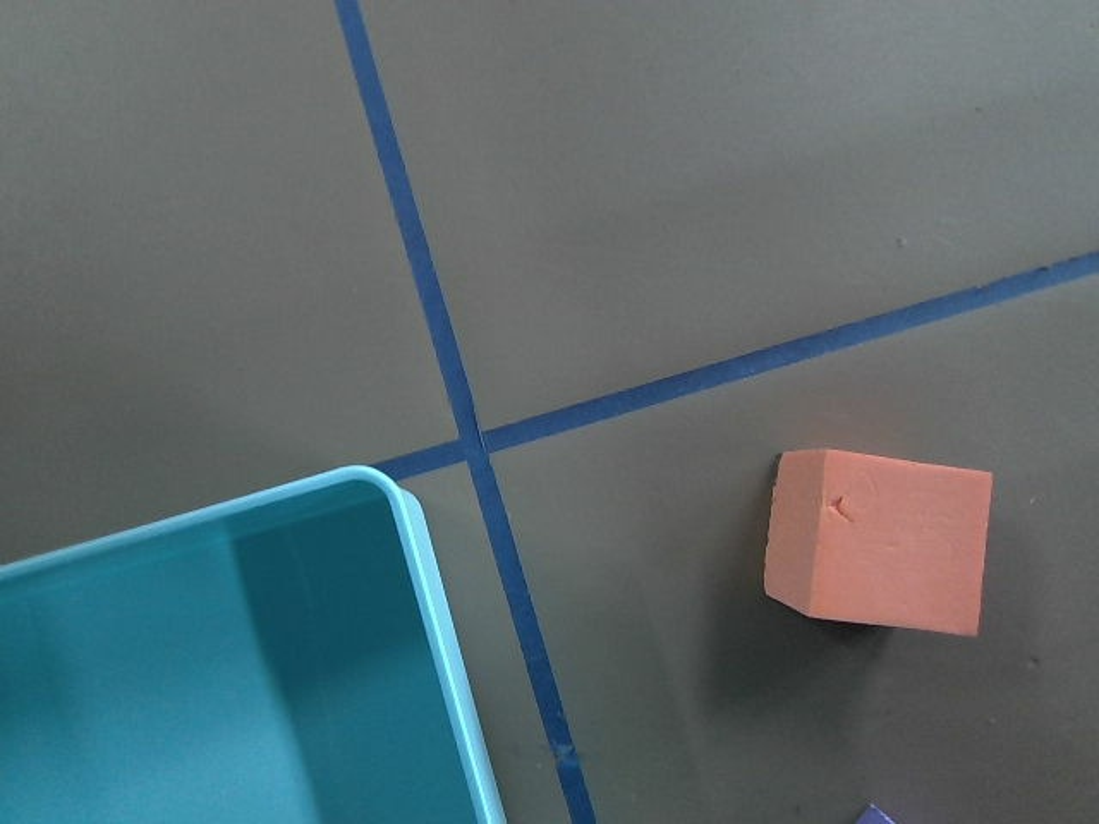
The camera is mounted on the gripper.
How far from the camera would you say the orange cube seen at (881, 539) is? About 0.288 metres.
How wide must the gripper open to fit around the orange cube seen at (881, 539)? About 0.082 metres.
